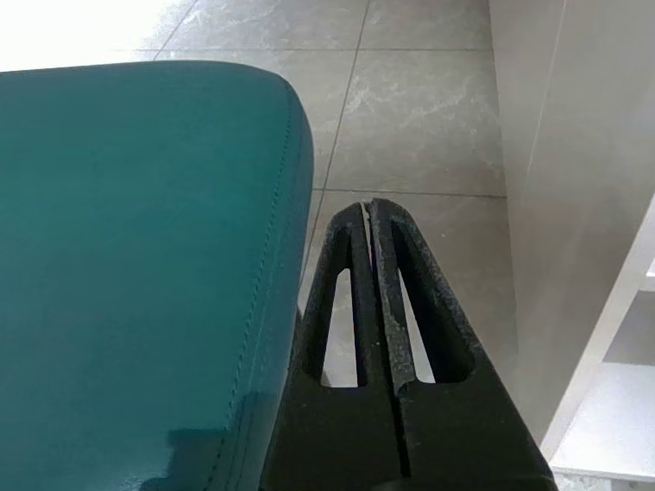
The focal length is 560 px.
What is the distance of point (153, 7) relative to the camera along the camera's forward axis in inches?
73.35

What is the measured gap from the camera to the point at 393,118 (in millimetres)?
1316

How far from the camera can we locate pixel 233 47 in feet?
5.297

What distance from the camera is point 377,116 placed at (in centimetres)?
132.7

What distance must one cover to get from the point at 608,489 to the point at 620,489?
0.044ft

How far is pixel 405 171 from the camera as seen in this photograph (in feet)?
3.900

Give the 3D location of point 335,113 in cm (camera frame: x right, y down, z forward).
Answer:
(1.8, -32.2, 134.9)

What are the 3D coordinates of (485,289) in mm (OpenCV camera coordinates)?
(272, 75, 961)

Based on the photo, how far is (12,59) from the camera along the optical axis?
1.699 m

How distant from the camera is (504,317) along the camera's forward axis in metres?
0.913

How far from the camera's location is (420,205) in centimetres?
111.1

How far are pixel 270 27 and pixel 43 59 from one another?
0.697 metres

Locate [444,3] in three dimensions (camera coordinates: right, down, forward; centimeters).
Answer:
(35.3, -74.0, 167.8)

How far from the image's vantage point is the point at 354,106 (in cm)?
136.3
